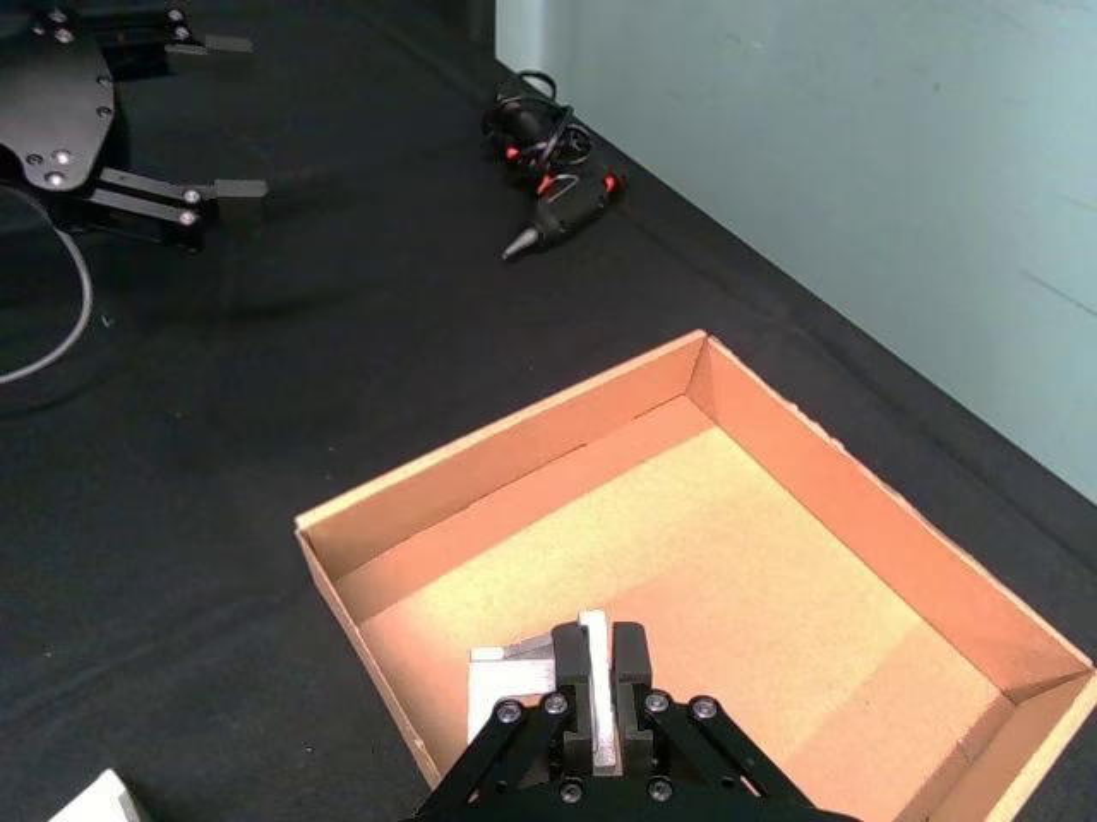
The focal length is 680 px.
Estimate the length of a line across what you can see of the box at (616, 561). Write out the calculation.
Actual size: about 25.8 cm
Opposite edges: (299, 535), (1011, 595)
Apparent size = sqrt((1011 - 299)^2 + (595 - 535)^2) = 715 px
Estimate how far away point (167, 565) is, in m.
0.254
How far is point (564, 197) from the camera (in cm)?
41.8
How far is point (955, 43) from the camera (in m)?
0.542
